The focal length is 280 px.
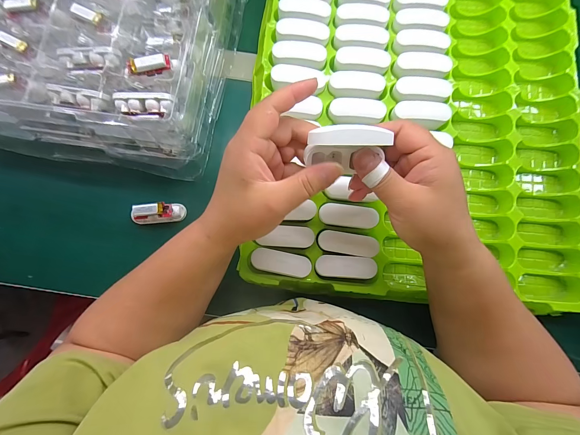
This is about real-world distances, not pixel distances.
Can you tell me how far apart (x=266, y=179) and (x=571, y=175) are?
0.369m

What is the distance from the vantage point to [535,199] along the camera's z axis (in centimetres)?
34.5

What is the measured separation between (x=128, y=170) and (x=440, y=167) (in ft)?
1.139

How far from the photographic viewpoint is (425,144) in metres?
0.222

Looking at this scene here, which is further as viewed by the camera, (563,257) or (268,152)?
(563,257)

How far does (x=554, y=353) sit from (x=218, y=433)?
0.975ft

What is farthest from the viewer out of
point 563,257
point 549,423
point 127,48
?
point 563,257

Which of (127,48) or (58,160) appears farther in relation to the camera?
(58,160)

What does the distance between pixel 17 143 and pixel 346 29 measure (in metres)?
0.418

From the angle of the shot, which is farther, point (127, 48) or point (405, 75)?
point (405, 75)

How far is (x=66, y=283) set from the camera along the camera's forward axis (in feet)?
1.128

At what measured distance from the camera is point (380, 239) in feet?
1.064

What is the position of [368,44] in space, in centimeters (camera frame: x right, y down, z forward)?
(9.6, -21.0, 34.4)

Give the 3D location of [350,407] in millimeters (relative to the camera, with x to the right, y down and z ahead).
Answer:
(41, 127, 190)

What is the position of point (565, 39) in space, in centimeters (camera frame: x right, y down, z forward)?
(34.5, -22.3, 35.4)

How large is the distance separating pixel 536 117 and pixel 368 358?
378mm

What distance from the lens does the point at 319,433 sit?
18.4cm

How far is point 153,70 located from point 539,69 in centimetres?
47.9

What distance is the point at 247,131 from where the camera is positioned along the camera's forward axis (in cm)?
21.5

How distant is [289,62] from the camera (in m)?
0.340

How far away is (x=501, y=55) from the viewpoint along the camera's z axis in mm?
357

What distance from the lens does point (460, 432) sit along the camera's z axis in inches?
6.72

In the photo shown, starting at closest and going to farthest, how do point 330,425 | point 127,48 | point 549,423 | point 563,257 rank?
point 330,425 → point 549,423 → point 127,48 → point 563,257
